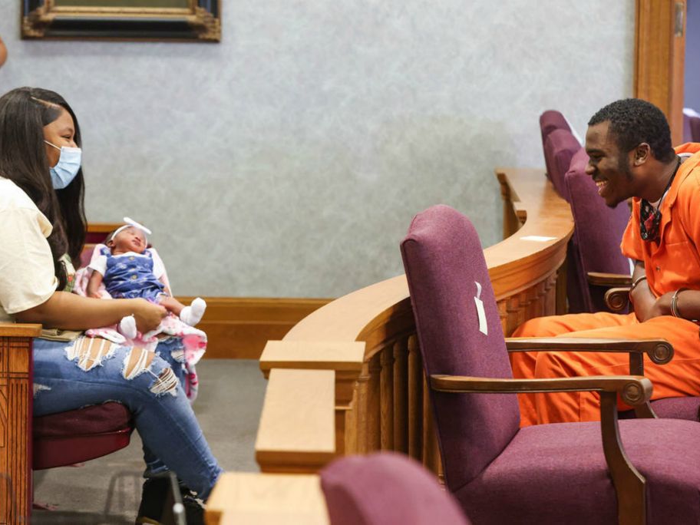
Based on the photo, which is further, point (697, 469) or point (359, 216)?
point (359, 216)

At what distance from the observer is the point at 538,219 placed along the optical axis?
667cm

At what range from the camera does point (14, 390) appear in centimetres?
493

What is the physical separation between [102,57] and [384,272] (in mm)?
1741

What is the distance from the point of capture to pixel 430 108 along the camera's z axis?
9755 mm

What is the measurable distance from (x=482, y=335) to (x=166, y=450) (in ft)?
4.51

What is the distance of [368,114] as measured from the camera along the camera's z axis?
32.0ft

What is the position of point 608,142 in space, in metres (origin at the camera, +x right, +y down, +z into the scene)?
(0.70, -0.32, 5.41)

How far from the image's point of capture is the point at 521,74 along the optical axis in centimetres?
971

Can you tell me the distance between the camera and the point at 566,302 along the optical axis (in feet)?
25.5

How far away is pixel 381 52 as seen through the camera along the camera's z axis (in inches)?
380

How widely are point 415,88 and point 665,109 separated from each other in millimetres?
1206

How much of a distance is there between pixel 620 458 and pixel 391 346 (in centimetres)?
70

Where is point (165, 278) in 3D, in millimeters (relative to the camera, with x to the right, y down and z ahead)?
(-584, 50, 6343)

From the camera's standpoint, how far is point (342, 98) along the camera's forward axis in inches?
382

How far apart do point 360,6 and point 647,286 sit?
13.9 feet

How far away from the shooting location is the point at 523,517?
3.92 metres

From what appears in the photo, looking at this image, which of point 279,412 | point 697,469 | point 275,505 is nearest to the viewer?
point 275,505

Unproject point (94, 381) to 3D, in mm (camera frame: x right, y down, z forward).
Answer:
(-649, 303, 5094)

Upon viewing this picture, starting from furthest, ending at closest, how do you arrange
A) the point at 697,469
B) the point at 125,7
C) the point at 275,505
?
the point at 125,7
the point at 697,469
the point at 275,505

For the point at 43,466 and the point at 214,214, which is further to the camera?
the point at 214,214

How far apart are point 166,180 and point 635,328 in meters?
4.98
